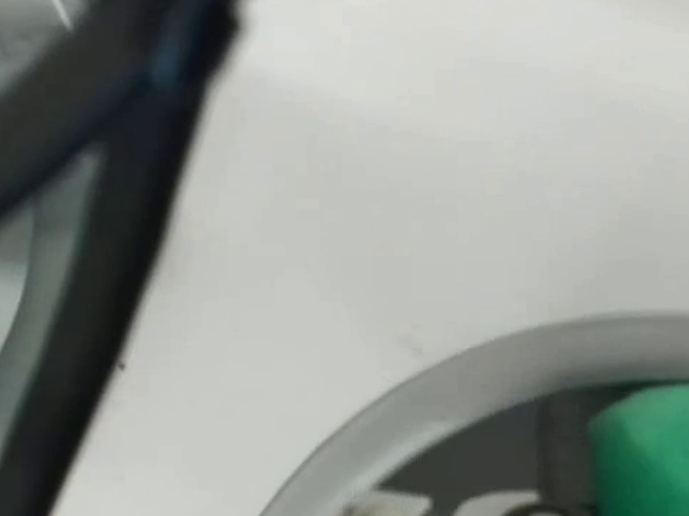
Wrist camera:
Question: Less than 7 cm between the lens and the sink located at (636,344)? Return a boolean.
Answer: false

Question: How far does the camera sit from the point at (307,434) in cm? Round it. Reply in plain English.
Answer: The distance between the lens and the point at (307,434) is 18 cm.

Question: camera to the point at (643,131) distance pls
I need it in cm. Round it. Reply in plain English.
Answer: The point at (643,131) appears at a camera distance of 17 cm.

